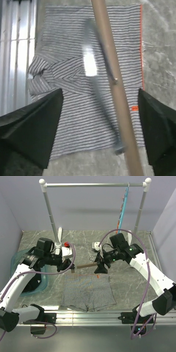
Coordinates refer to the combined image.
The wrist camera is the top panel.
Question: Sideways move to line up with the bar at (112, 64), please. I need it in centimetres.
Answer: That's 1.0 cm to the right.

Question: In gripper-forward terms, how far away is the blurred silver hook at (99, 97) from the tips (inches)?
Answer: Close to 4.7 in.

